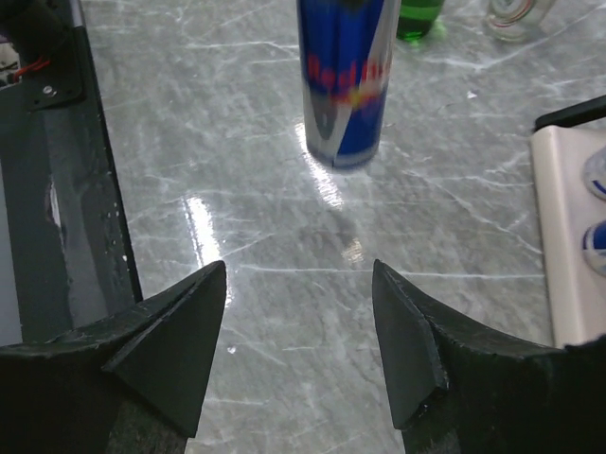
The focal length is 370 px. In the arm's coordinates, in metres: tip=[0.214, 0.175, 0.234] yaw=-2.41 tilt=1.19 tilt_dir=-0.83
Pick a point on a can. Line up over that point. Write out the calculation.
Can: pixel (346, 35)
Going straight down, the gripper lands at: (316, 315)
Offset right in the image ≈ 0.024 m
Offset up in the image ≈ 0.120 m
Image right, in the arm's axes = (cos(yaw), sin(yaw)) = (cos(-2.41), sin(-2.41)) = (-0.744, -0.668)
Image up, in the arm's axes = (-sin(yaw), cos(yaw)) = (0.668, -0.744)
Move = offset right × image right + offset up × image up = 0.024 × (-0.744, -0.668) + 0.120 × (0.668, -0.744) = (0.062, -0.105) m
Goal = tip + move = (0.214, 0.175) + (0.062, -0.105) = (0.276, 0.070) m
Length of the move = √(0.062² + (-0.105)²) = 0.122 m
Lined up already (within 0.02 m)? 0.122 ≥ 0.02, so no
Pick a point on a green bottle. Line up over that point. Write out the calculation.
Green bottle: pixel (419, 14)
Going straight down, the gripper lands at: (316, 315)
Offset right in the image ≈ 0.119 m
Offset up in the image ≈ 0.323 m
Image right, in the arm's axes = (cos(yaw), sin(yaw)) = (cos(-2.41), sin(-2.41)) = (-0.744, -0.668)
Image up, in the arm's axes = (-sin(yaw), cos(yaw)) = (0.668, -0.744)
Move = offset right × image right + offset up × image up = 0.119 × (-0.744, -0.668) + 0.323 × (0.668, -0.744) = (0.127, -0.320) m
Goal = tip + move = (0.214, 0.175) + (0.127, -0.320) = (0.341, -0.145) m
Length of the move = √(0.127² + (-0.320)²) = 0.344 m
Lined up already (within 0.02 m)? 0.344 ≥ 0.02, so no
